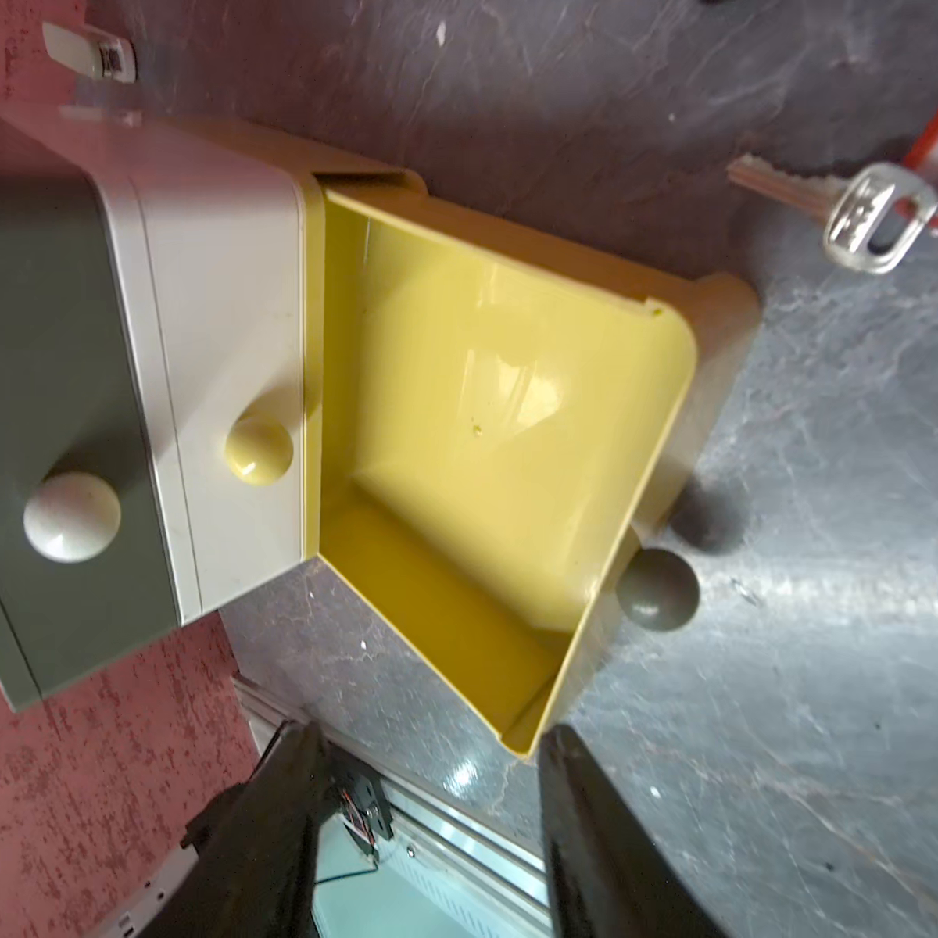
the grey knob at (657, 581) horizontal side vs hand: right
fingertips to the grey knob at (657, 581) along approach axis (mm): 88
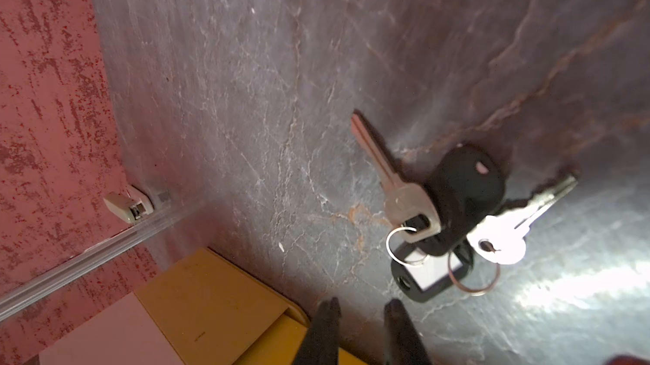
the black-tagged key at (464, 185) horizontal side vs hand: right
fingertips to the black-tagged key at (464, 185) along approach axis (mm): 19
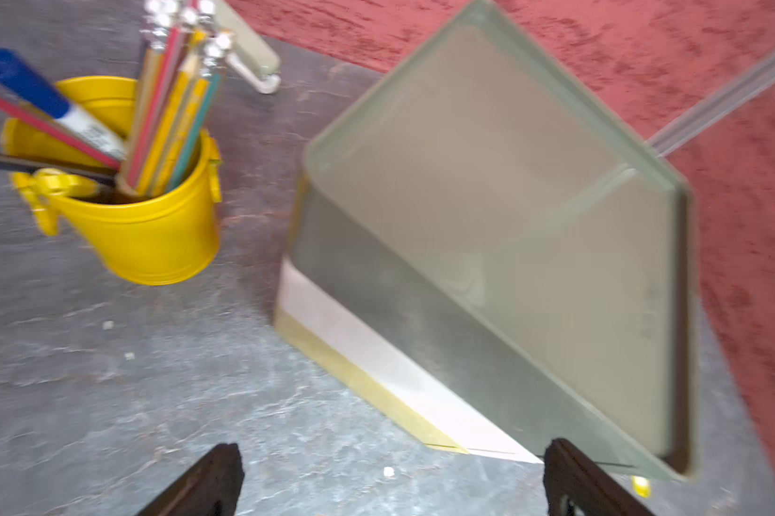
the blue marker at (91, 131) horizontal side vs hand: left
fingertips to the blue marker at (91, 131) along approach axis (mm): 157
